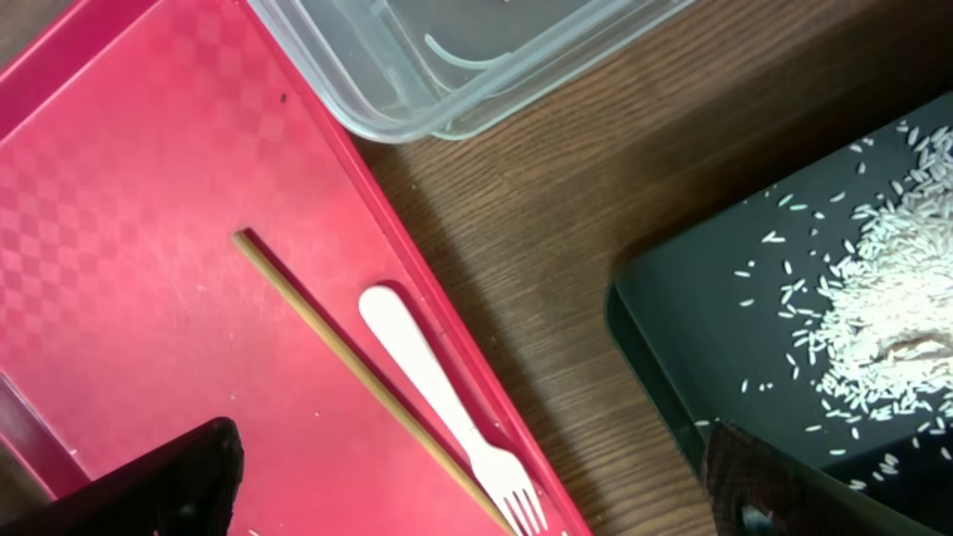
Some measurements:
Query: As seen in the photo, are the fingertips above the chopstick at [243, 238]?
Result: No
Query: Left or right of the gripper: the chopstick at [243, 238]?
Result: Left
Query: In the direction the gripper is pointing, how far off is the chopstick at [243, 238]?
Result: 160 mm
